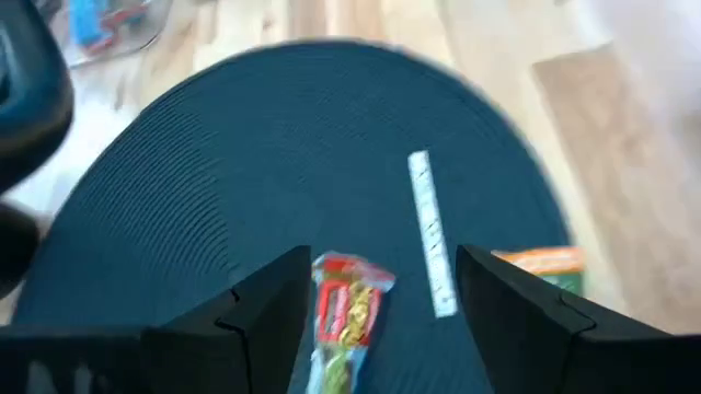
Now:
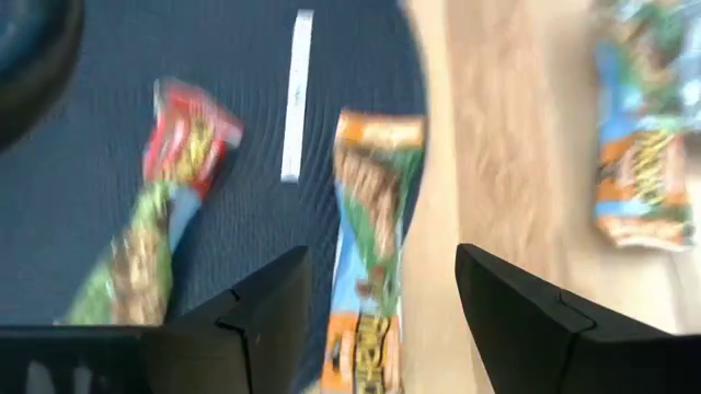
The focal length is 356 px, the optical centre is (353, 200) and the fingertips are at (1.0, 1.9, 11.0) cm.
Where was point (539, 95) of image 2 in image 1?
[686, 186]
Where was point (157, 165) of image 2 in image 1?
[326, 337]
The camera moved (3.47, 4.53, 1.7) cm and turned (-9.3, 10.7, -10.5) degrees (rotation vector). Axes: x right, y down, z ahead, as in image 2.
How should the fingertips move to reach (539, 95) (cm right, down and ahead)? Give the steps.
In image 1: (686, 186)
Lens distortion: small
Without the rotation = (686, 186) rotated by (9.3, -10.7, 10.5) degrees = (583, 181)
Shift in y = 181 - 95 = 86 px
Pixels from centre = 181 - 200 = -19 px
Depth = (focal length * move down - pixels from centre * move ahead) / shift = (356 * 4.53 - (-19) * 1.7) / 86 = (1612.68 - (-32.3)) / 86 = 1644.98 / 86 = 19.1 cm
Right of the camera = (x - centre x) * depth / focal length = (539 - 353) * 19.1 / 356 = 10.0 cm
Down from the camera = (y - centre y) * depth / focal length = (95 - 200) * 19.1 / 356 = -5.6 cm
Offset = (right, down, depth) - fingertips = (10.0, -5.6, 19.1) - (1.0, 1.9, 11.0) = (9.0, -7.5, 8.1) cm
Is that point where the fingertips would close? no
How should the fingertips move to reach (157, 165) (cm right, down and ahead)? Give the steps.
In image 1: (326, 337)
Lens distortion: small
Without the rotation = (326, 337) rotated by (9.3, -10.7, 10.5) degrees = (241, 265)
Shift in y = 265 - 165 = 100 px
Pixels from centre = 265 - 200 = 65 px
Depth = (focal length * move down - pixels from centre * move ahead) / shift = (356 * 4.53 - 65 * 1.7) / 100 = (1612.68 - 110.5) / 100 = 1502.18 / 100 = 15.0 cm
Right of the camera = (x - centre x) * depth / focal length = (157 - 353) * 15.0 / 356 = -8.3 cm
Down from the camera = (y - centre y) * depth / focal length = (165 - 200) * 15.0 / 356 = -1.5 cm
Offset = (right, down, depth) - fingertips = (-8.3, -1.5, 15.0) - (1.0, 1.9, 11.0) = (-9.3, -3.4, 4.0) cm
Is that point where the fingertips would close? no
